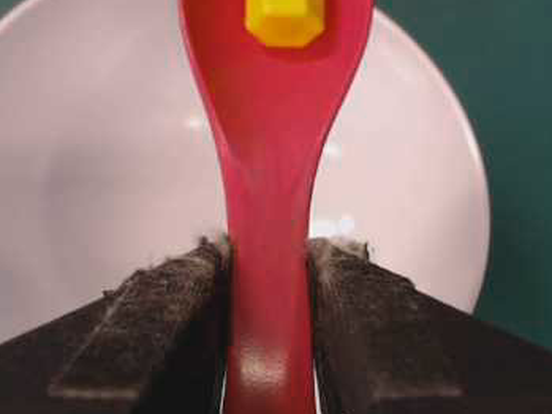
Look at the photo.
| camera-to-bowl seen at [68, 157] distance | 31.6 centimeters |
| camera proximity the spot at [544, 3] vs the spot at [120, 21] | The spot at [120, 21] |
| point-to-point distance the spot at [125, 165]–the bowl seen at [68, 157] | 2.0 centimeters |
| the spot at [151, 79] → the spot at [288, 220] length | 17.4 centimeters |
| closest to lens, the spot at [125, 165] or the spot at [500, 32] | The spot at [125, 165] |
| the spot at [389, 116] camera range | 32.4 centimeters |
| front-most of the spot at [151, 79], the spot at [288, 220] | The spot at [288, 220] |
| the spot at [500, 32] distance from the spot at [389, 116] | 9.6 centimeters |
